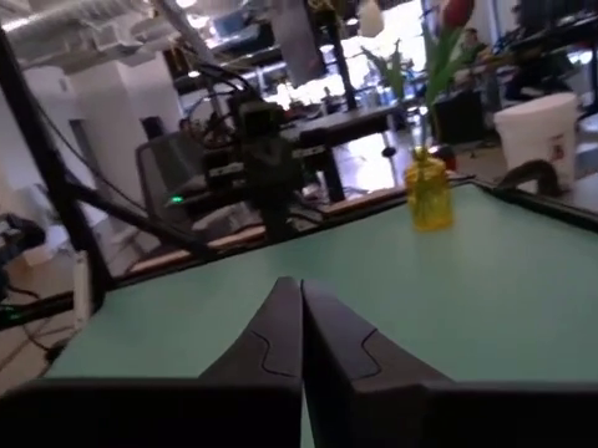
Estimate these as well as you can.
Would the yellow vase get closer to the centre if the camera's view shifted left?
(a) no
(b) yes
(a) no
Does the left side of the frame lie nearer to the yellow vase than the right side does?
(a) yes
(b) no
(b) no
